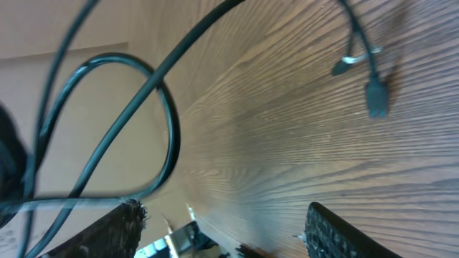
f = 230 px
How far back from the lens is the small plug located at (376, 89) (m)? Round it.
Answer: Around 0.19 m
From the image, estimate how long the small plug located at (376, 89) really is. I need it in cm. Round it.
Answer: Around 3 cm
